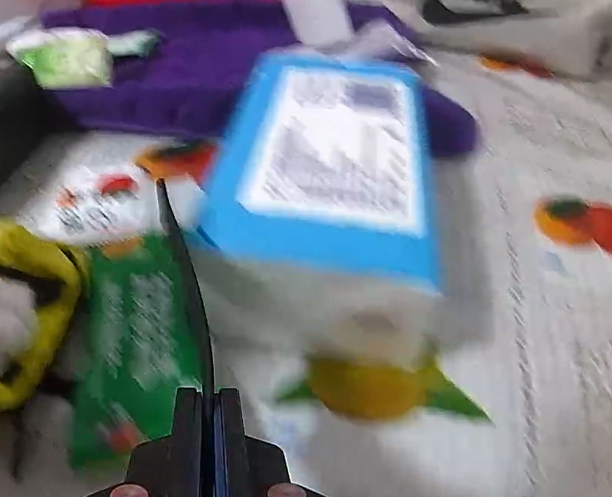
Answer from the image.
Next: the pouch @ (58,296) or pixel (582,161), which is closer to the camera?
The pouch @ (58,296)
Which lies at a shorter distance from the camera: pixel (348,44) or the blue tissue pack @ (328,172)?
The blue tissue pack @ (328,172)
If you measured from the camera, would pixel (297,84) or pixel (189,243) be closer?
Pixel (189,243)
